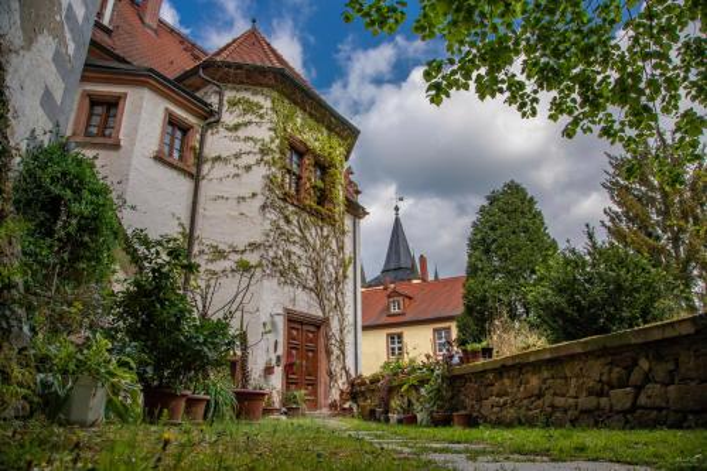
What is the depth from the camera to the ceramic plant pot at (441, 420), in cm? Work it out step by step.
Edge pixels: (430, 419), (452, 419)
Actual size parallel to the image plane ≈ 32.6 cm
Size in pixels = 452 − 430 = 22 px
Focal length ≈ 470 px
Depth = focal length × actual size ÷ size in pixels = 470 × 32.6 ÷ 22 = 696.5 cm
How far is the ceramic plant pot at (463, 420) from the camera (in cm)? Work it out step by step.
Edge pixels: (452, 420), (473, 420)
Actual size parallel to the image plane ≈ 30.5 cm
Size in pixels = 473 − 452 = 21 px
Depth = focal length × actual size ÷ size in pixels = 470 × 30.5 ÷ 21 = 682.6 cm
